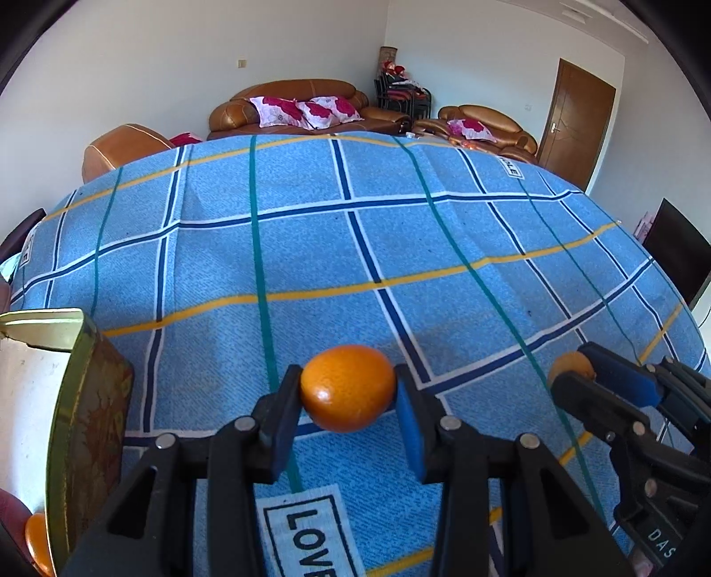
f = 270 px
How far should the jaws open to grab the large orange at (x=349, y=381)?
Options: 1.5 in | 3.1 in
1.5 in

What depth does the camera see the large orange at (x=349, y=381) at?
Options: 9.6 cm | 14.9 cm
9.6 cm

